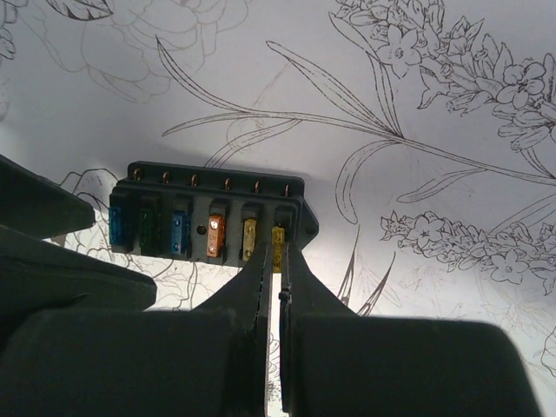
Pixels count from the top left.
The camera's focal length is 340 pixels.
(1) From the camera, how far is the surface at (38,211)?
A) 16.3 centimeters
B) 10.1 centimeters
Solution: A) 16.3 centimeters
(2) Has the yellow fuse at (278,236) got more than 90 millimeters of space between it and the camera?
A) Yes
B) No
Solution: A) Yes
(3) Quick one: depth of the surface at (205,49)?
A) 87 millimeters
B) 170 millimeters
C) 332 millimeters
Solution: B) 170 millimeters
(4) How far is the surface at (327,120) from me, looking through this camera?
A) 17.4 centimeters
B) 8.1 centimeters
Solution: A) 17.4 centimeters
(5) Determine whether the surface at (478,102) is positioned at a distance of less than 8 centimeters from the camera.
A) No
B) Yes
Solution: A) No
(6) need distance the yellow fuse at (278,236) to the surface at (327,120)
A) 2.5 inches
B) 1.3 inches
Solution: A) 2.5 inches
